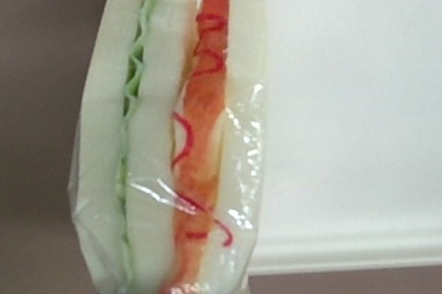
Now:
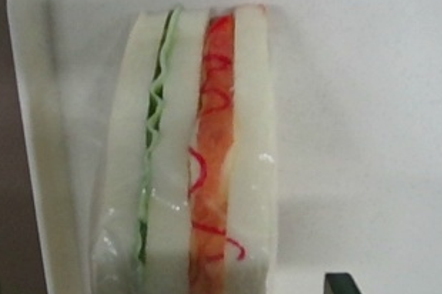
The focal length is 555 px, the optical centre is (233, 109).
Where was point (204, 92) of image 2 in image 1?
moved
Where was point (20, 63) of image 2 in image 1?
out of view
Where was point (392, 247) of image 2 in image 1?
[379, 65]
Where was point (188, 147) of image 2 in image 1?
moved
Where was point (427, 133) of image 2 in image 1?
out of view
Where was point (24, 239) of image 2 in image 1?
hidden
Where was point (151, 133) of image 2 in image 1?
moved
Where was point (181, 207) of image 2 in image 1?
moved
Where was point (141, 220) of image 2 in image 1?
moved
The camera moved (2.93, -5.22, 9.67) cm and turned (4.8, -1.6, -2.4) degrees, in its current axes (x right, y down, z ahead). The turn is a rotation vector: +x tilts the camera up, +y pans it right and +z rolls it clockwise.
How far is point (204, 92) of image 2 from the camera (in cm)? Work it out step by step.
In image 1: it moved, so can't triangulate
Depth by eye ≈ 17.1 cm
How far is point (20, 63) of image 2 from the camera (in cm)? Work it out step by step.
In image 1: out of view, so can't triangulate
Depth by eye ≈ 20.3 cm
